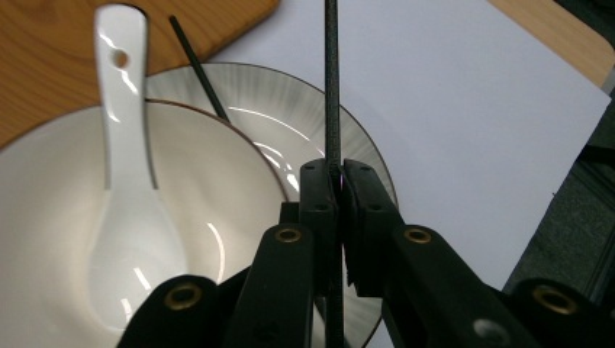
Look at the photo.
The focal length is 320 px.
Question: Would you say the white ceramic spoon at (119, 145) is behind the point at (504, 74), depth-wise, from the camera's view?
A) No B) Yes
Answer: A) No

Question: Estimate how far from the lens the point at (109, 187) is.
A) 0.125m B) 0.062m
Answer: A) 0.125m

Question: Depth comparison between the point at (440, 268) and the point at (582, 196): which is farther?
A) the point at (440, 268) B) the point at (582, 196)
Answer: B) the point at (582, 196)

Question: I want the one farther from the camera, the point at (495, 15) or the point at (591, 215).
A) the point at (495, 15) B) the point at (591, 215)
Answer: B) the point at (591, 215)

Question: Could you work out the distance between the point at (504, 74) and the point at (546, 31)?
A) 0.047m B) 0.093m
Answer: B) 0.093m

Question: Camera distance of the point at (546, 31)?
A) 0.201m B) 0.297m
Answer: B) 0.297m

